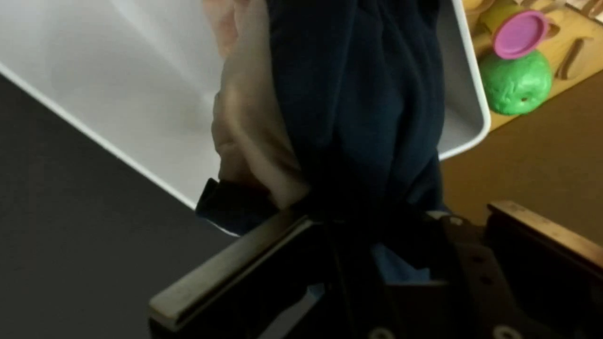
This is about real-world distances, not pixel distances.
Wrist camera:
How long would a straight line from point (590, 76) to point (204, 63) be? 50.8cm
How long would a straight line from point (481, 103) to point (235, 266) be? 27.4cm
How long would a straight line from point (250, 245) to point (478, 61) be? 41.7cm
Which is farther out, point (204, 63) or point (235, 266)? Point (204, 63)
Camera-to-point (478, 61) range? 42.0cm
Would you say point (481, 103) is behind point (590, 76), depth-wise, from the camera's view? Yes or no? No
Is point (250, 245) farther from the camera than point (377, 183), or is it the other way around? Point (377, 183)
